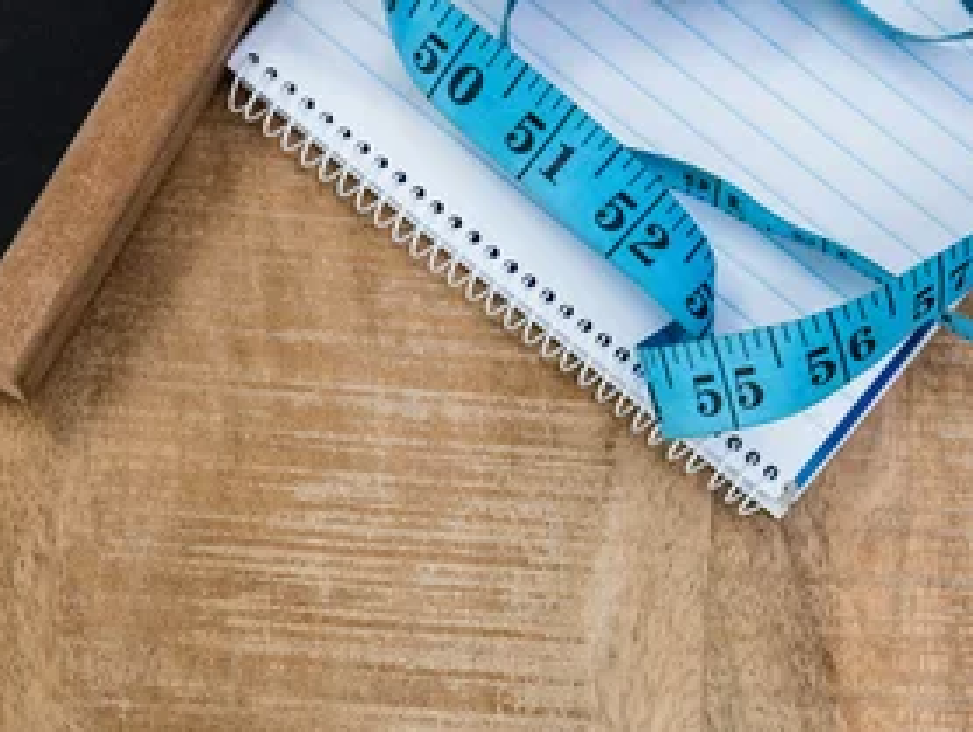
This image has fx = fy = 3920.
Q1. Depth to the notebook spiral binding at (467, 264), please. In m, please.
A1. ~0.897 m

